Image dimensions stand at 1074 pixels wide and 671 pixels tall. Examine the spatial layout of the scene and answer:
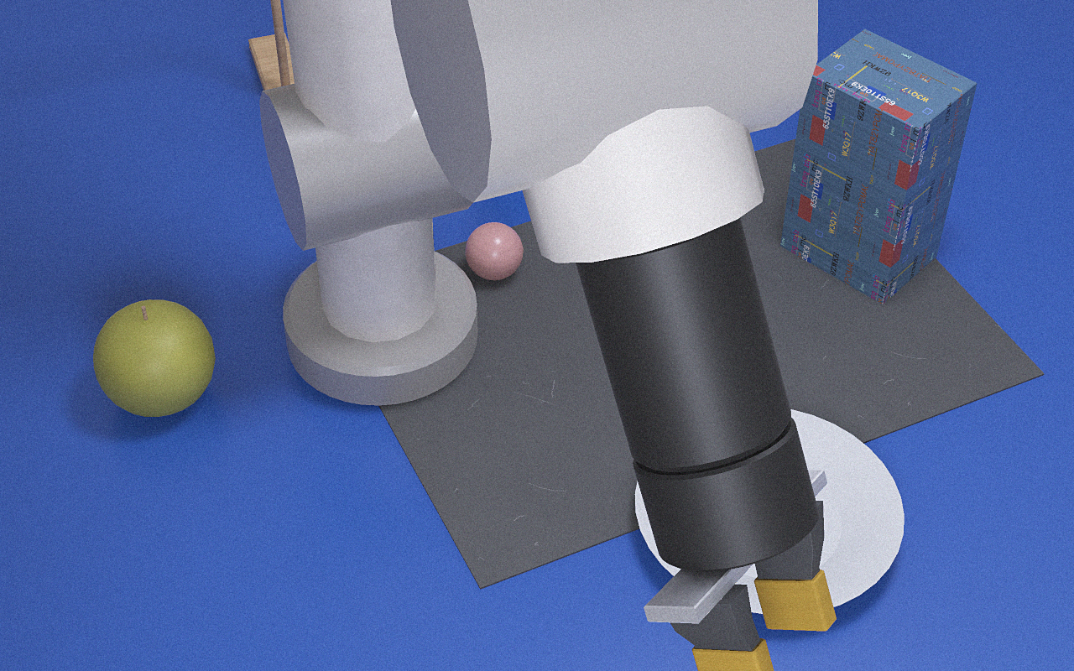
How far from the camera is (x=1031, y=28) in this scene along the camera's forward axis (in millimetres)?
1394

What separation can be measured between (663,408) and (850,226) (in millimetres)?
634

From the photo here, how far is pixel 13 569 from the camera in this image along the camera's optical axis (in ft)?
3.286

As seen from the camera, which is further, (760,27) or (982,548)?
(982,548)

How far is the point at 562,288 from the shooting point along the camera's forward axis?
1172 millimetres

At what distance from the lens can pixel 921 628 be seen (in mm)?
975

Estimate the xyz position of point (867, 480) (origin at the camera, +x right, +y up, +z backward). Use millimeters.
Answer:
(201, -88, -1034)

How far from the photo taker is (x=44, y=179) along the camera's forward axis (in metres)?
1.253

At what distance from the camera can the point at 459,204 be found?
1.018 m

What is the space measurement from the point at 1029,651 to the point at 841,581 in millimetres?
112

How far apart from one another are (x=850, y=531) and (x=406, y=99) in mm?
366

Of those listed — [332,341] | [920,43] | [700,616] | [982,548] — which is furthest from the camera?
[920,43]

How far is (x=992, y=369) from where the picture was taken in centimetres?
111.9

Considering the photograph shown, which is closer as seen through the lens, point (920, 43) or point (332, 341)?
point (332, 341)

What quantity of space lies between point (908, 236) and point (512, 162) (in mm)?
685

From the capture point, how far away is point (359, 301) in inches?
41.78

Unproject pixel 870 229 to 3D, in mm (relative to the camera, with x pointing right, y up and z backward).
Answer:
(222, 71, -1130)

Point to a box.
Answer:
(875,163)
